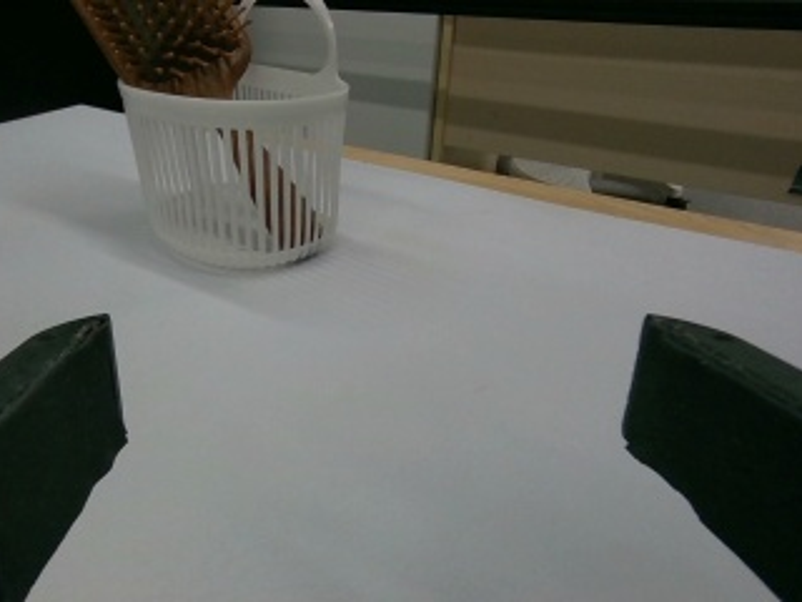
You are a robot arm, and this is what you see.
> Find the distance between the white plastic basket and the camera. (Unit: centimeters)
The camera is 28.2 cm from the white plastic basket.
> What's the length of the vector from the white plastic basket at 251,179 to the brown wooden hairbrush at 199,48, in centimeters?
Looks like 9.0 cm.
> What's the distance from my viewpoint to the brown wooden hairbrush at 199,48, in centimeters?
It's 30.7 cm away.
